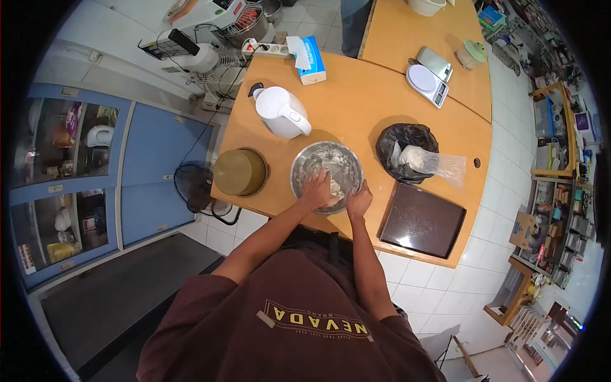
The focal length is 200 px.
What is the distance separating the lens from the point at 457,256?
2.226 feet

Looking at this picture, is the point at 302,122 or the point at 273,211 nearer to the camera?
the point at 302,122

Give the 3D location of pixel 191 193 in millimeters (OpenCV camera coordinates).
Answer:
(-832, -32, 1206)

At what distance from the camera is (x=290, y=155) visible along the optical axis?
2.440 feet

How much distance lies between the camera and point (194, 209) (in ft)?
4.062

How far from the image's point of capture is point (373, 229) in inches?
28.86

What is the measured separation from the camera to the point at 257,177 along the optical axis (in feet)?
2.437

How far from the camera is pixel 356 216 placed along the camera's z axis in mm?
579

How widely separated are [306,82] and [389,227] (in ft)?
2.106

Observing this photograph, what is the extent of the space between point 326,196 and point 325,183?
0.148ft

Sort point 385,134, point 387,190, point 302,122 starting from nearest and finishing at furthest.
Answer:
point 302,122
point 385,134
point 387,190

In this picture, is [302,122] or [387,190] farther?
[387,190]

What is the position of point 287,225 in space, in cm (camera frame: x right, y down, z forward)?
(-5.4, 6.6, 47.9)

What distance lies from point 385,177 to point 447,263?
51.2 centimetres

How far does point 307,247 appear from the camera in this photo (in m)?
0.517

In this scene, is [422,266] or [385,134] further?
[422,266]

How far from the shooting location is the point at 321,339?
20.4cm

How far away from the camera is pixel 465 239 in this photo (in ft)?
2.146

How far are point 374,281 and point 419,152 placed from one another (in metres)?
0.482

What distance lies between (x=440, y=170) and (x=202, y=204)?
141.8 cm

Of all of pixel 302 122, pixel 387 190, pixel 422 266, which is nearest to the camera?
pixel 302 122

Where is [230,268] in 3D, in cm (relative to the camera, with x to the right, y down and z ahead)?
(-14.3, 12.7, 31.7)

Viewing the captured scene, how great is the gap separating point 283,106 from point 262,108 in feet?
0.214
